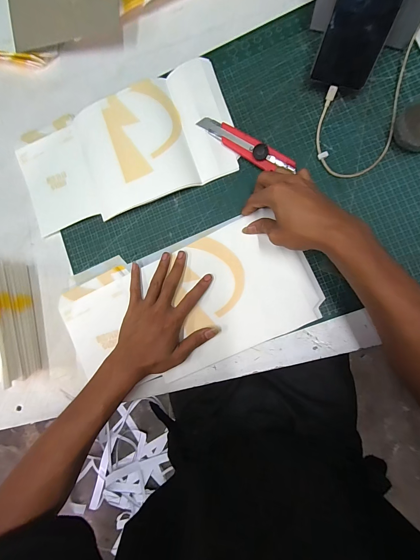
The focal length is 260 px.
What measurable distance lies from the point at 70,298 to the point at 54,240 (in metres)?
0.104

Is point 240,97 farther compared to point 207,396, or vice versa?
point 207,396

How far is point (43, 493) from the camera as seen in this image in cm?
30.1

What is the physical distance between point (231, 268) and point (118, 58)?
0.410 metres

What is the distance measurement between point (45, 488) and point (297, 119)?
1.924 feet

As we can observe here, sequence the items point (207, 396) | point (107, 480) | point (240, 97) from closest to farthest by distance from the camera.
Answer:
point (240, 97), point (207, 396), point (107, 480)

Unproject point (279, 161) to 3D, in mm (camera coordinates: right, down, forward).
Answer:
(100, -171, 380)

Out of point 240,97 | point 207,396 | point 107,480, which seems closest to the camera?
point 240,97

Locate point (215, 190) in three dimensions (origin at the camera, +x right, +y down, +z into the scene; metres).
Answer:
(0.009, -0.137, 0.401)

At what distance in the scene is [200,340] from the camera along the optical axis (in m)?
0.368

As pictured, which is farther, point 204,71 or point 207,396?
point 207,396

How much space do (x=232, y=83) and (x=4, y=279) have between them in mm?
459

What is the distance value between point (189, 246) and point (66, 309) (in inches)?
8.62

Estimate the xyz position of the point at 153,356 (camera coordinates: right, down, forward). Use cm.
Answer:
(-7.7, 10.4, 35.2)

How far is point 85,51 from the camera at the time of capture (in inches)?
17.92

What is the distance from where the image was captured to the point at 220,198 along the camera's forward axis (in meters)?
0.399

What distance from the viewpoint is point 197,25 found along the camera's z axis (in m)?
0.422

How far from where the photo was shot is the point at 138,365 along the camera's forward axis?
348mm

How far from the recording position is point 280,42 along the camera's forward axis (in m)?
0.403

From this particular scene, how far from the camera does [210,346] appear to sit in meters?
0.380

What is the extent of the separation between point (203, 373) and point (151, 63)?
509 millimetres

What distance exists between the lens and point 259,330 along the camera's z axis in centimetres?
37.4
